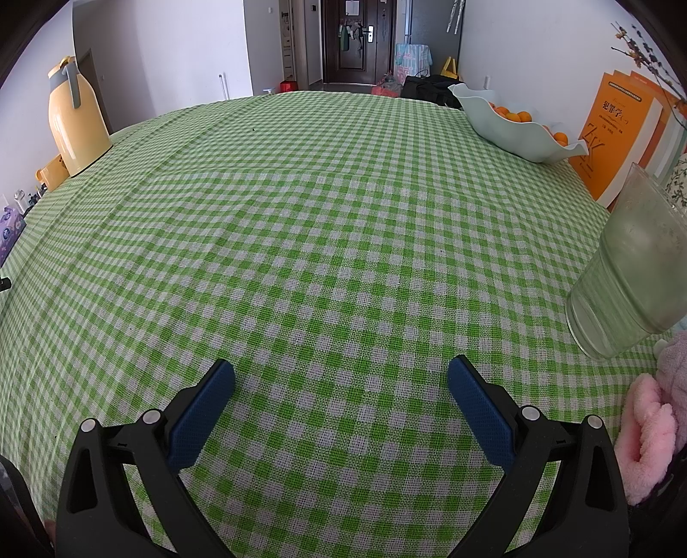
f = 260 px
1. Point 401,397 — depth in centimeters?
10.7
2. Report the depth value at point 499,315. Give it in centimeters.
13.0
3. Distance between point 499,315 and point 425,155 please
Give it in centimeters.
18.7
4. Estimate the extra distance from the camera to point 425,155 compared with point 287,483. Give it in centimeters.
15.6
